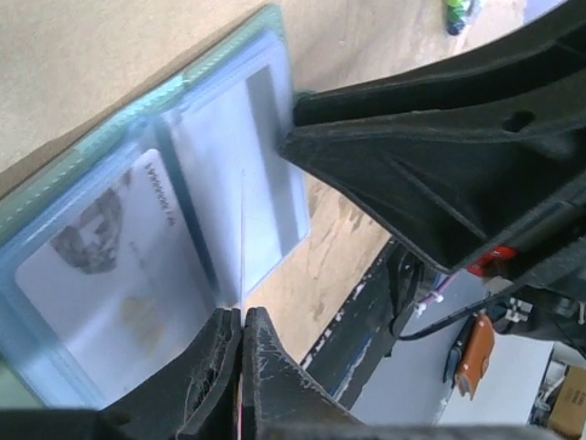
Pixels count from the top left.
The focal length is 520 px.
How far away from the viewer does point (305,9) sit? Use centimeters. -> That's 21.6 centimeters.
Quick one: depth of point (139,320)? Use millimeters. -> I'd estimate 168 millimeters.
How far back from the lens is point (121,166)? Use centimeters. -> Approximately 14.4 centimeters.
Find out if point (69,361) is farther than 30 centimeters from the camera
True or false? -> False
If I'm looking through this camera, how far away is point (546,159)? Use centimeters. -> Point (546,159) sits about 16.2 centimeters away.
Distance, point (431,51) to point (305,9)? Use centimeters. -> I get 17.2 centimeters.
